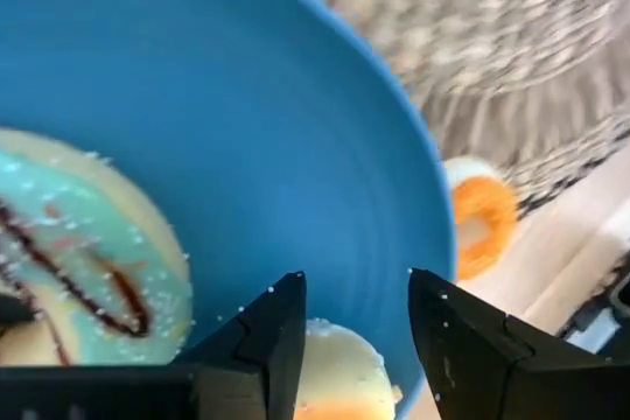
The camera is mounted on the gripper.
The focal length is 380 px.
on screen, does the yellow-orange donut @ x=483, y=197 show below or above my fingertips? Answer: The yellow-orange donut @ x=483, y=197 appears above the fingertips in the camera image.
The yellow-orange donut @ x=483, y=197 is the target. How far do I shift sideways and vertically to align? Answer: Translate 0.049 m right and 0.015 m up.
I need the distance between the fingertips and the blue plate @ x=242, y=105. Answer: The gap is 0.058 m.
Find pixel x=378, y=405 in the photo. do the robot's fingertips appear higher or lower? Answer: The robot's fingertips are higher in the photo.
